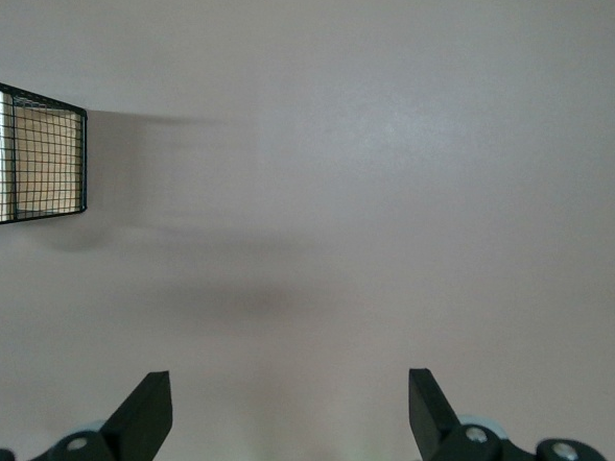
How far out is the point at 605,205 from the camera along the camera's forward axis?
1.974ft

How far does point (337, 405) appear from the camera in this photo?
665mm

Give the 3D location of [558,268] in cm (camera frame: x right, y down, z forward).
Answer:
(39.2, 6.0, 61.8)

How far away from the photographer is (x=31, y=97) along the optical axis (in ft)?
1.635

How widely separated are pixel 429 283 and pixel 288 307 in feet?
0.740

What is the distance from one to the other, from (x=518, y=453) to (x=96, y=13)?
28.44 inches

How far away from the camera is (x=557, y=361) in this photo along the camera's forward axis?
2.095 feet

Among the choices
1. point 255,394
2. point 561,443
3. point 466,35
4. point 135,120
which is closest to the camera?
point 561,443

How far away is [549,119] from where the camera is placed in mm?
588

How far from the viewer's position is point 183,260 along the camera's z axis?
0.642 metres

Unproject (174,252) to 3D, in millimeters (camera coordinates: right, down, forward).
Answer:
(-209, 35, 641)

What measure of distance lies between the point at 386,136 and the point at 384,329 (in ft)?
0.992

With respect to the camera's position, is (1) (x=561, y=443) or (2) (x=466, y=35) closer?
(1) (x=561, y=443)

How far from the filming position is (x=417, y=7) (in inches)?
22.70

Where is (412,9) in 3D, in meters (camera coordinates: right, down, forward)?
(0.153, -0.321, 0.577)

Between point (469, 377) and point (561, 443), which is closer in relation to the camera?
point (561, 443)

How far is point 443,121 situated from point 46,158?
56.1cm

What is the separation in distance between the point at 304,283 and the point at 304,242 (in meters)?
0.065

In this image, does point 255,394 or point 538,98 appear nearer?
point 538,98

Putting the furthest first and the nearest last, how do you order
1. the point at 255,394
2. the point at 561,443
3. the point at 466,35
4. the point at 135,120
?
the point at 255,394, the point at 135,120, the point at 466,35, the point at 561,443

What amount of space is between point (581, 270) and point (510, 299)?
0.387 feet

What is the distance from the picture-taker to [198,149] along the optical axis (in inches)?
24.33

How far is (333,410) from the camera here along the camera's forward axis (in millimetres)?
667
